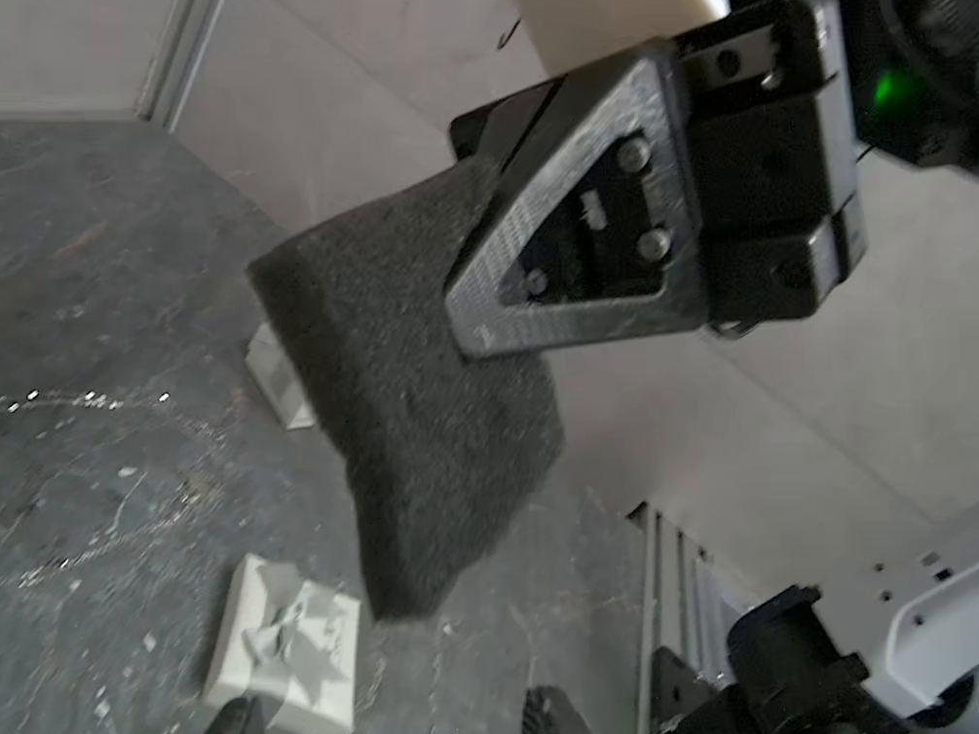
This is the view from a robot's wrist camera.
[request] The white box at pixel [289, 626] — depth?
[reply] 34.1 centimetres
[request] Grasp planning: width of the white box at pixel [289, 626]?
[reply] 7.4 centimetres
